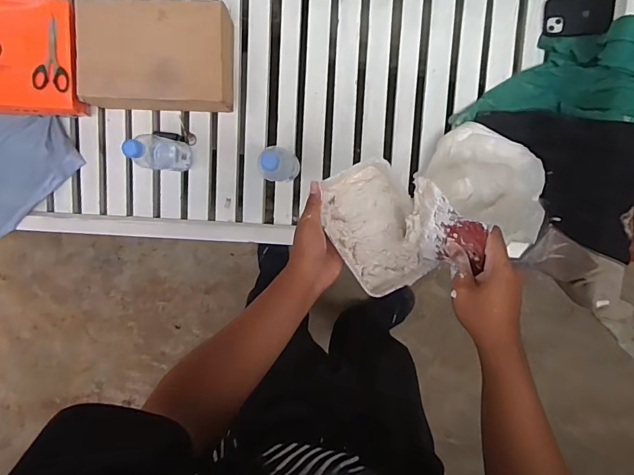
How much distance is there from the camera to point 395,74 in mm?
937

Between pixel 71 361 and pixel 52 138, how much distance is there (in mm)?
943

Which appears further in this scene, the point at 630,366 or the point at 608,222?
the point at 630,366

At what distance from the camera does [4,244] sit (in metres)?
1.503

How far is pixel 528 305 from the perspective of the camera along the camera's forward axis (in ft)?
4.666

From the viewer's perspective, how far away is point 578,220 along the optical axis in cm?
85.9

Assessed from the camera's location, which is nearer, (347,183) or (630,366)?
(347,183)

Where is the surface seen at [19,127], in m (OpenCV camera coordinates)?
(-0.691, -0.256, 0.963)

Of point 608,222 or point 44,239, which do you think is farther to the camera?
point 44,239

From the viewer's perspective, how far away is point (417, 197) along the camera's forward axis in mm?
507

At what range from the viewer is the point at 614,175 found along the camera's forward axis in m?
0.806

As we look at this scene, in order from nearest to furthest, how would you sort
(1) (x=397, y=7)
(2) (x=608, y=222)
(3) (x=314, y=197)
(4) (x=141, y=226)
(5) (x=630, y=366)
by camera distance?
(3) (x=314, y=197) < (2) (x=608, y=222) < (1) (x=397, y=7) < (4) (x=141, y=226) < (5) (x=630, y=366)

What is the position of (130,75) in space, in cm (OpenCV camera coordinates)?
(-39.9, -34.5, 88.6)

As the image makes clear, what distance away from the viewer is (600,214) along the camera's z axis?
0.830 m

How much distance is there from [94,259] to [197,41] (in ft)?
3.107

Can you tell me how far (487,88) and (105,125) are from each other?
2.967 ft

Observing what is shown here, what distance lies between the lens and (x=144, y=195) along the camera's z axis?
39.71 inches

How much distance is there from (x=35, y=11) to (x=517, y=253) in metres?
1.170

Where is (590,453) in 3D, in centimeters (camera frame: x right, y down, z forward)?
(98.5, 77.6, 149.1)

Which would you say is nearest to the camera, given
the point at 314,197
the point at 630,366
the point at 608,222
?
the point at 314,197

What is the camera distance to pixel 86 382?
5.017 feet

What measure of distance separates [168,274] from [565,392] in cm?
145.8

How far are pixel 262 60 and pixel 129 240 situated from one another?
2.730 ft
